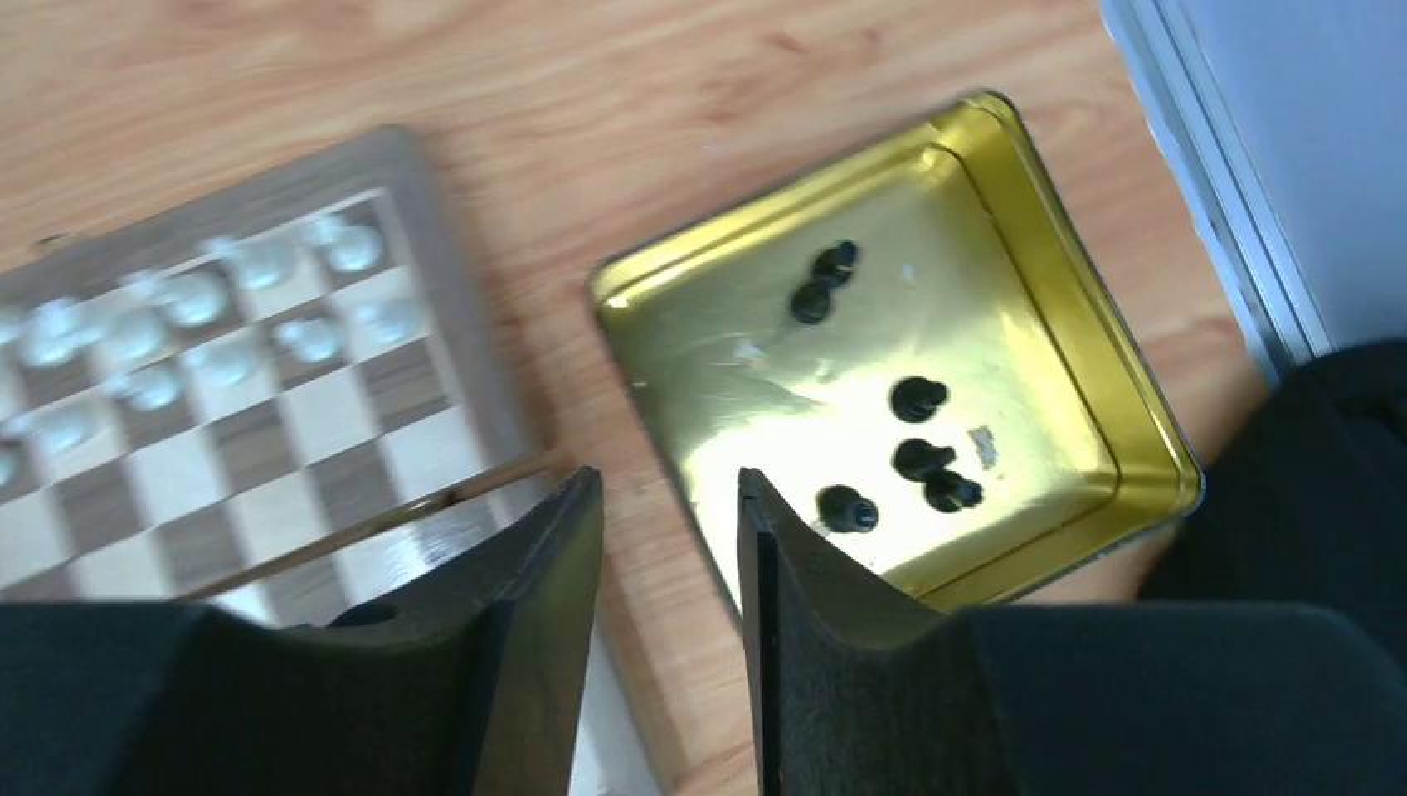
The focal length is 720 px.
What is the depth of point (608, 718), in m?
0.266
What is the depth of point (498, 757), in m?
0.075
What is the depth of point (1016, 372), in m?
0.300
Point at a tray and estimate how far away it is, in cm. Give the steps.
Location: (732, 355)
Edge pixels: (679, 494), (1105, 290)
Span in pixels = √((1105 − 679)² + (494 − 290)²) = 472 px
Physical span ≈ 17.8 cm
Distance from the camera = focal length × physical span ÷ span in pixels = 720 × 17.8 ÷ 472 = 27.2 cm
